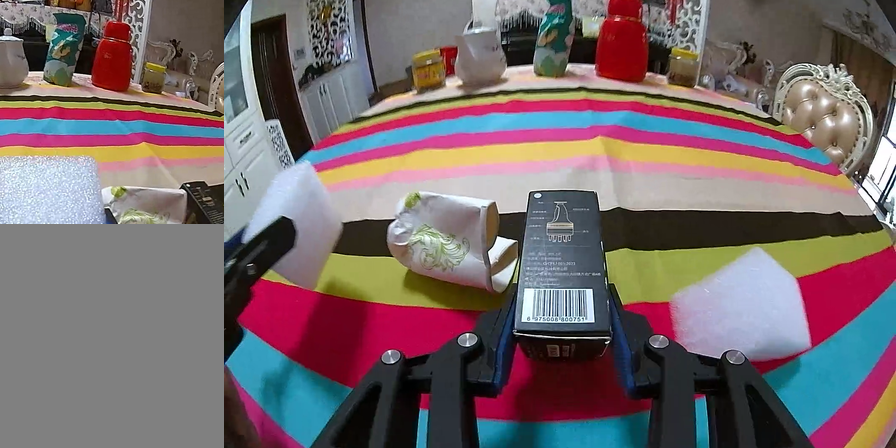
Prompt: Hey, which is nearer the camera, the white foam block seen at (37, 214) or the green bag seen at (63, 49)? Use a full sentence.
Response: Between the green bag seen at (63, 49) and the white foam block seen at (37, 214), the nearer to the camera turns out to be the white foam block.

Prompt: Hey, which is nearer the camera, the point at (141, 2) or the small jar seen at (153, 77)? Use a full sentence.
Response: Between the small jar seen at (153, 77) and the point at (141, 2), the nearer to the camera turns out to be the small jar seen at (153, 77).

Prompt: Hey, which is nearer the camera, the red flask seen at (111, 57) or the white teapot seen at (6, 62)? Use a full sentence.
Response: Between the white teapot seen at (6, 62) and the red flask seen at (111, 57), the nearer to the camera turns out to be the white teapot.

Prompt: Hey, which is nearer the camera, the point at (173, 75) or the point at (146, 39)? Use a full sentence.
Response: Between the point at (146, 39) and the point at (173, 75), the nearer to the camera turns out to be the point at (146, 39).

Prompt: Hey, which is nearer the camera, the point at (185, 34) or the point at (182, 121)? Use a full sentence.
Response: Between the point at (182, 121) and the point at (185, 34), the nearer to the camera turns out to be the point at (182, 121).

Prompt: Hey, which is nearer the camera, the point at (197, 2) or the point at (1, 141)? Use a full sentence.
Response: Between the point at (1, 141) and the point at (197, 2), the nearer to the camera turns out to be the point at (1, 141).

Prompt: Give the 3D distance separating the white teapot seen at (6, 62) and the small jar seen at (153, 77). (in inches) Use a full sentence.
Response: Measured in 3D, the distance from the white teapot seen at (6, 62) to the small jar seen at (153, 77) is 21 inches.

Prompt: For the log: distance between the white foam block seen at (37, 214) and the green bag seen at (63, 49) in inches? Use a full sentence.
Response: The actual distance between the white foam block seen at (37, 214) and the green bag seen at (63, 49) is close to 26 inches.

